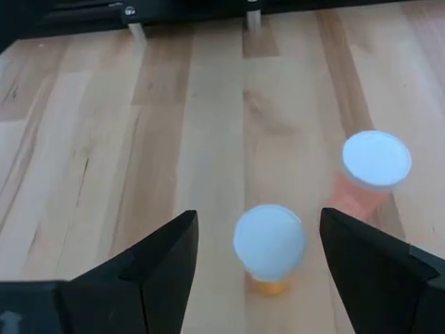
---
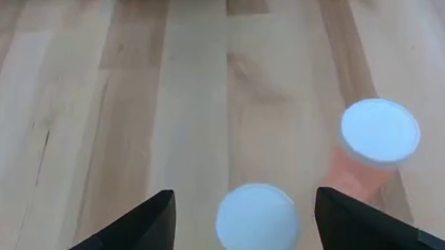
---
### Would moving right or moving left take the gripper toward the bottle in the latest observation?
Right.

